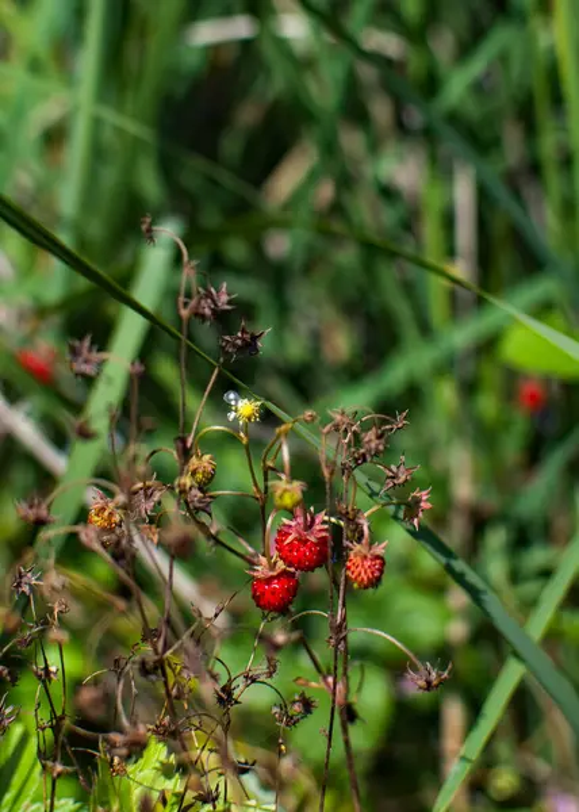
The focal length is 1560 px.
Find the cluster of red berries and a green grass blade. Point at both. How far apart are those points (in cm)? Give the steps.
Cluster of red berries: pixel (309, 558), depth ≈ 31.9 cm
Green grass blade: pixel (111, 386), depth ≈ 42.8 cm
Gap in the image plane ≈ 6.4 cm
Depth gap = 42.8 - 31.9 = 10.9 cm
Distance = sqrt(gap in the image plane^2 + depth gap^2) = sqrt(6.4^2 + 10.9^2) = 12.6 cm
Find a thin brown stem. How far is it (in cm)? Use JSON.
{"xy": [202, 406], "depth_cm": 31.8}
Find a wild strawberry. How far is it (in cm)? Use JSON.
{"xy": [303, 540], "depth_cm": 32.0}
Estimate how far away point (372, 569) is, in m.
0.312
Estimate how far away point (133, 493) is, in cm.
31.9
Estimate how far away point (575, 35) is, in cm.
56.7
